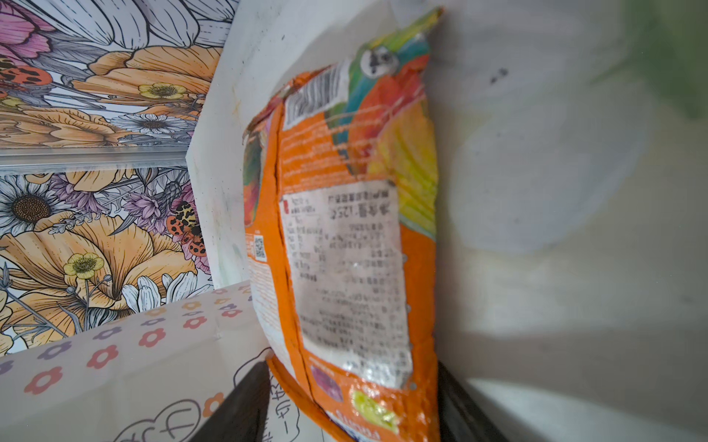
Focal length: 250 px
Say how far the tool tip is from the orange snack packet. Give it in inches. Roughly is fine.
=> 3 in.
